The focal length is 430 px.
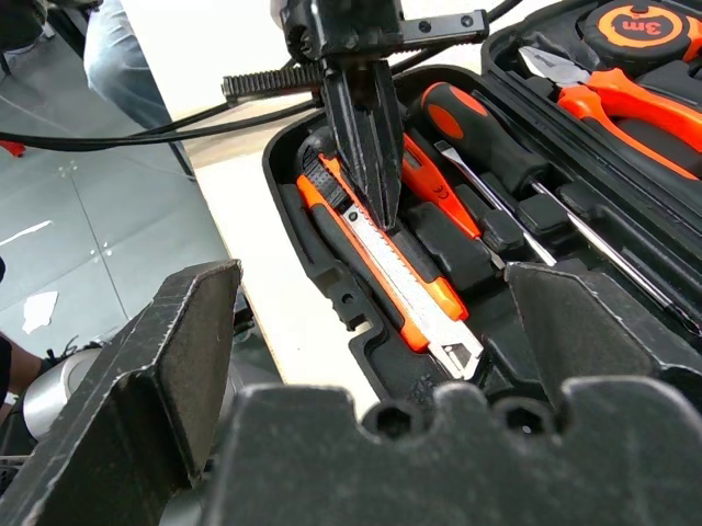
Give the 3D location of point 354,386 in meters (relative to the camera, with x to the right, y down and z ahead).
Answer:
(0.004, 0.056, 0.192)

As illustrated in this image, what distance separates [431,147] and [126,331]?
0.216 m

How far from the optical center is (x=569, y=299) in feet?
0.257

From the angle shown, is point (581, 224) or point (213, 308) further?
point (581, 224)

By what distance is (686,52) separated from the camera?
24.8 cm

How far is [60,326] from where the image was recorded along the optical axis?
128.1cm

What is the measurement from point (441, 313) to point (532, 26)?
212 mm

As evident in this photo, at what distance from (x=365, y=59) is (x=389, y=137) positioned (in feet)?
0.113

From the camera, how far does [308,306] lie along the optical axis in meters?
0.219

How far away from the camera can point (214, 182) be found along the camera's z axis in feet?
0.933

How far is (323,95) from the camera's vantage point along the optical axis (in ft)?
0.674

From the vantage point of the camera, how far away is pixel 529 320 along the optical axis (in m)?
0.095

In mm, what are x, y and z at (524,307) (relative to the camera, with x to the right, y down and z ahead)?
(40, 10, 97)

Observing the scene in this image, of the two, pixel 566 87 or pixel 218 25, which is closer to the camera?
pixel 566 87

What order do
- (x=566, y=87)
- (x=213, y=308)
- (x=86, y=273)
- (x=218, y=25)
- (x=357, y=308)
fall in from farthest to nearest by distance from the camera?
1. (x=86, y=273)
2. (x=218, y=25)
3. (x=566, y=87)
4. (x=357, y=308)
5. (x=213, y=308)

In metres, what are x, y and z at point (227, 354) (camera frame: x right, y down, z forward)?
(-0.025, 0.020, 0.092)

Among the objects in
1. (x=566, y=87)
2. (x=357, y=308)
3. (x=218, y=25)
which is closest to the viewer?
(x=357, y=308)

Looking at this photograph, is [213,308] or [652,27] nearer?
[213,308]

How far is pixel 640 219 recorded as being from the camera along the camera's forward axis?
19.4 centimetres

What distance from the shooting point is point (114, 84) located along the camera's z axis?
1010mm

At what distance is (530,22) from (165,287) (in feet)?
0.976

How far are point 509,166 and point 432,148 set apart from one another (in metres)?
0.047

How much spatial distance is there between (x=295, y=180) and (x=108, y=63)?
3.210 feet
